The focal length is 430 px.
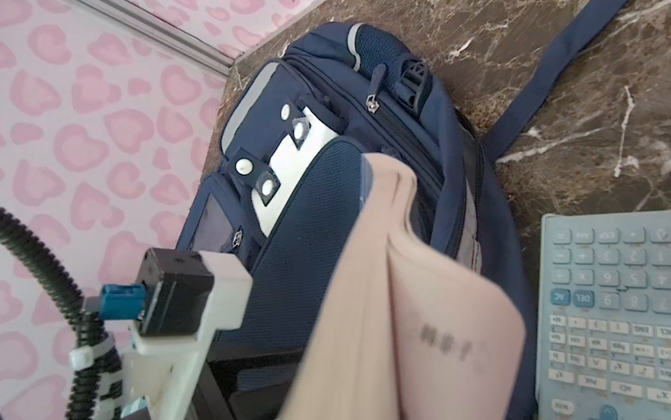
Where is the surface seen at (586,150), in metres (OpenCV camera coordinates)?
(0.159, -0.035, 0.248)

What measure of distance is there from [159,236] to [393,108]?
0.626m

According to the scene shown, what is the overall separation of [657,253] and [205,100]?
85.0cm

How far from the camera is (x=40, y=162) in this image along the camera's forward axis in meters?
0.747

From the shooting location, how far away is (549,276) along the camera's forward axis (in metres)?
0.236

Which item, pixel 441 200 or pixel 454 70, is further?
pixel 454 70

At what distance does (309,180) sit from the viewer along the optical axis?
34.6 cm

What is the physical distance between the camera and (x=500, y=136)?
0.301 meters

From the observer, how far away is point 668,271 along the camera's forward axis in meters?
0.187

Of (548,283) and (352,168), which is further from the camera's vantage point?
(352,168)

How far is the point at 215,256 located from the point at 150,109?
2.243 feet

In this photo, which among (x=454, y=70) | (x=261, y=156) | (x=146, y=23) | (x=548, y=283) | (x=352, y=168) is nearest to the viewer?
(x=548, y=283)

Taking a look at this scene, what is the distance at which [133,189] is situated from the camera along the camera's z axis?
818 millimetres

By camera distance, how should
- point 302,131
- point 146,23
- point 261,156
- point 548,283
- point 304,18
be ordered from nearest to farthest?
point 548,283, point 302,131, point 261,156, point 304,18, point 146,23

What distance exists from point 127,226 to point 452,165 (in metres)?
0.691

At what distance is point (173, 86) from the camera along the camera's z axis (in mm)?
865

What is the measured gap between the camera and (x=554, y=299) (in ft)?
0.755

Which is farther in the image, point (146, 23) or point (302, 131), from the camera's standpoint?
point (146, 23)

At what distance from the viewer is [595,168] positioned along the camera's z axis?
24.1 cm

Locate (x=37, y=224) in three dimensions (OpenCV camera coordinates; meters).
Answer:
(-0.435, 0.015, 0.742)

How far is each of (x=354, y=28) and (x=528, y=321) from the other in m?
0.286

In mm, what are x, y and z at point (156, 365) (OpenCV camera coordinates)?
(-82, 68, 231)

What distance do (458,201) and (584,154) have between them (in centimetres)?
8.8
